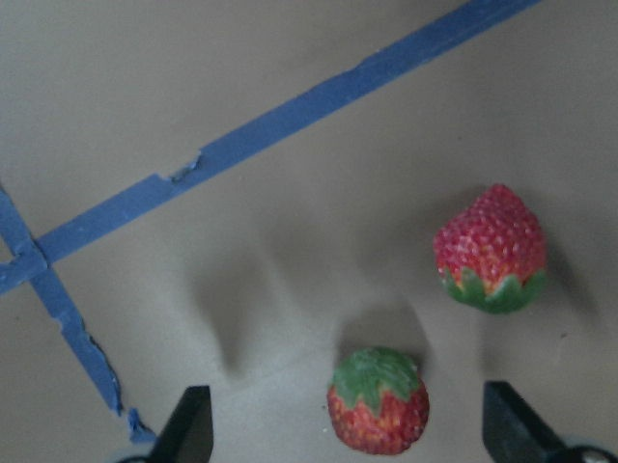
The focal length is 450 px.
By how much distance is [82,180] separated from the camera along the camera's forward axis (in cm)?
15.0

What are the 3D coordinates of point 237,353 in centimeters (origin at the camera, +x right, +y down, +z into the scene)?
(-2.6, 4.2, 15.8)

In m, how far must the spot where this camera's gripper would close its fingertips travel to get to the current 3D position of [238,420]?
0.04

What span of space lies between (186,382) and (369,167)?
0.10m

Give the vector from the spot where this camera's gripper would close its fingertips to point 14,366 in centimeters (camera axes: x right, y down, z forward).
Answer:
(-11.9, -1.0, 0.1)

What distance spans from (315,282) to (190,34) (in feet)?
0.29

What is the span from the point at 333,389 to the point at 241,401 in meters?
0.04

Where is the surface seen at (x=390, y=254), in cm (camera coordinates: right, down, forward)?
(2.7, 0.7, 15.1)

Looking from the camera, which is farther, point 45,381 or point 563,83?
point 45,381

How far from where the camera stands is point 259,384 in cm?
15.9

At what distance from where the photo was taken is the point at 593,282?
0.15m

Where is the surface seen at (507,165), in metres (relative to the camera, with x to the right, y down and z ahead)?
(0.064, -0.022, 0.145)

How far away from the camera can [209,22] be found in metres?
0.14

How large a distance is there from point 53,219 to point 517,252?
147 millimetres

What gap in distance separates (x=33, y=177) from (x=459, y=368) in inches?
6.28

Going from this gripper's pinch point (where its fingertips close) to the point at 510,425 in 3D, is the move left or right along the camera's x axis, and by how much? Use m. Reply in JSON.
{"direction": "right", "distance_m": 0.044}

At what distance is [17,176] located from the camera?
15.0 centimetres

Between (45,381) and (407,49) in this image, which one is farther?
(45,381)

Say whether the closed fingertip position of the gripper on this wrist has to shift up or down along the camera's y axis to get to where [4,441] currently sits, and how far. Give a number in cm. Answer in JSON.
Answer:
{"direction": "down", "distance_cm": 2.0}

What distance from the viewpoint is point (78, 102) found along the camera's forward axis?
0.15 m

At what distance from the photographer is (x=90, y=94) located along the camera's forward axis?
0.477ft

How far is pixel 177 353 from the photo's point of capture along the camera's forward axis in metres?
0.16

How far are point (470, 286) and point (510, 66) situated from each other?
2.80 inches

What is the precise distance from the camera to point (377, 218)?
149 millimetres
